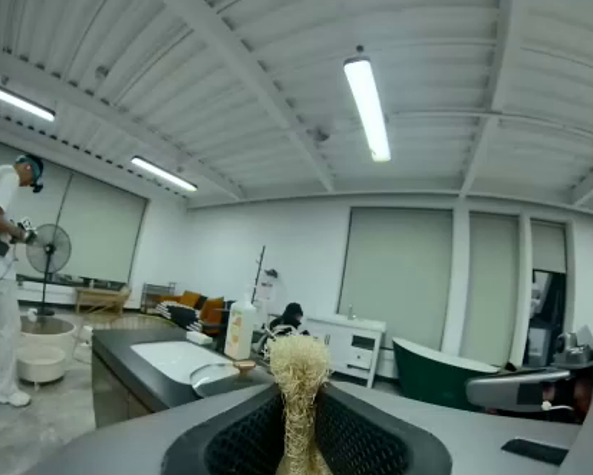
The range from the camera to the spot at pixel column 177, row 152 is 10 ft.
distance from the spot at pixel column 349, row 228 to the spot at pixel column 484, row 319 is roughly 8 ft
For the spot at pixel column 349, row 228 versus the spot at pixel column 409, row 392, closer to the camera is the spot at pixel column 409, row 392.
In camera coordinates, the spot at pixel column 346, row 345 has a depth of 8 ft.
Between the spot at pixel column 295, row 236 and the spot at pixel column 484, row 319, the nearer to the camera turns out to be the spot at pixel column 484, row 319.
